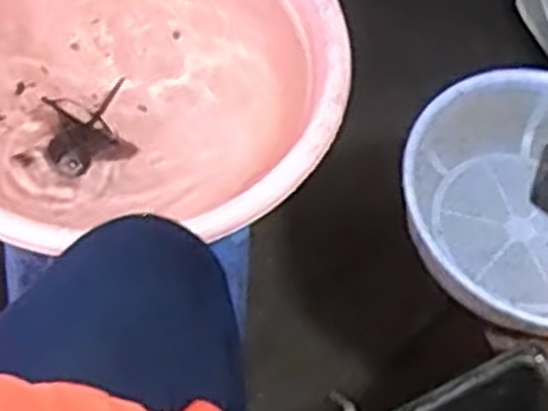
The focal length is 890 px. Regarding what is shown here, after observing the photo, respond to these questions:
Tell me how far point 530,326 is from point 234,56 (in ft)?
1.305

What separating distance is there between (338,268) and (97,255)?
2.462ft

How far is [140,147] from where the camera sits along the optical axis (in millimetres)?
890

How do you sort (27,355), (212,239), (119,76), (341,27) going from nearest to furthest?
(27,355) → (212,239) → (341,27) → (119,76)

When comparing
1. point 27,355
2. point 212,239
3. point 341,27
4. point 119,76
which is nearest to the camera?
point 27,355

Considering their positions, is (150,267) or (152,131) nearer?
(150,267)

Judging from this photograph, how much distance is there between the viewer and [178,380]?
23.95 inches

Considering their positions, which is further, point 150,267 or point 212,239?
point 212,239

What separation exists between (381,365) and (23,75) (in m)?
0.602

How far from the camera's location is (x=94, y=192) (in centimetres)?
84.9

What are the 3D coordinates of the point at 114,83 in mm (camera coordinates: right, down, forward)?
(-165, -126, 903)

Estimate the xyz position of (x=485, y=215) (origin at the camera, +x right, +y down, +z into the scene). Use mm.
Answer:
(209, 9, 917)

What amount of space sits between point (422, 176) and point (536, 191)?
11.9 cm

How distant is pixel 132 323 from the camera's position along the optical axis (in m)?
0.609

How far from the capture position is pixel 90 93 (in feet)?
2.994

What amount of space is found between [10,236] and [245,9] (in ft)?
1.197

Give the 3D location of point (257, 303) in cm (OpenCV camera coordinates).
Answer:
(-2.7, 15.0, 138.5)

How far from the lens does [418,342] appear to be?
1183mm

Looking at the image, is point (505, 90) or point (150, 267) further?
point (505, 90)

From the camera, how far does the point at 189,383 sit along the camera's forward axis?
2.004 ft

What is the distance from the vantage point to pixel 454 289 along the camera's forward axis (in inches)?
32.51

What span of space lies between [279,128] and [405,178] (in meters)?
0.127

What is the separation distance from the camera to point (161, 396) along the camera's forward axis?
60.5 centimetres
